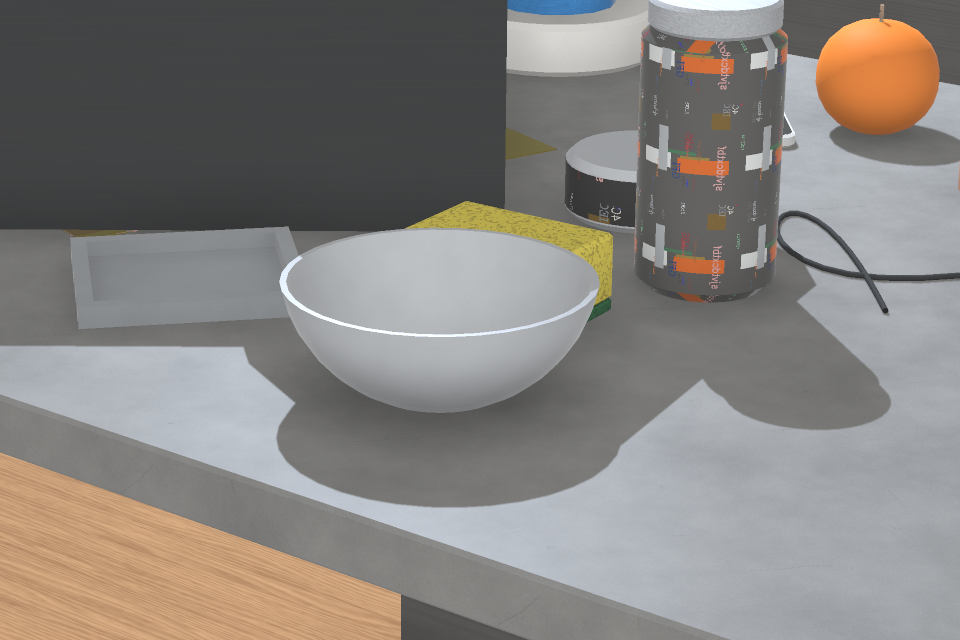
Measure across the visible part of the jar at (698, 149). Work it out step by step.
Real size ≈ 7.0 cm
Opposite edges: (638, 147), (781, 152)
Size in pixels = √((781 − 638)² + (152 − 147)²) = 143 px
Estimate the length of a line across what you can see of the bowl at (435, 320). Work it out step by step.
Real size ≈ 12.9 cm
Opposite edges: (292, 320), (587, 320)
Size in pixels = 587 − 292 = 295 px
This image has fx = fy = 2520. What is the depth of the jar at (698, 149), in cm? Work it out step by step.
Distance = focal length × real size ÷ size in pixels = 2520 × 7.0 ÷ 143 = 123.4 cm
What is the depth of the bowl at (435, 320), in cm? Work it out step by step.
Distance = focal length × real size ÷ size in pixels = 2520 × 12.9 ÷ 295 = 110.2 cm
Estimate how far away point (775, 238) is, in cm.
125.9
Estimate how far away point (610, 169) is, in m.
1.34
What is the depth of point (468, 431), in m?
1.10
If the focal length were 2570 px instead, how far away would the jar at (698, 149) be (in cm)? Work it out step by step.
Distance = focal length × real size ÷ size in pixels = 2570 × 7.0 ÷ 143 = 125.8 cm
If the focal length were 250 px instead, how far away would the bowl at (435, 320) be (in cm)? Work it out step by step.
Distance = focal length × real size ÷ size in pixels = 250 × 12.9 ÷ 295 = 10.9 cm
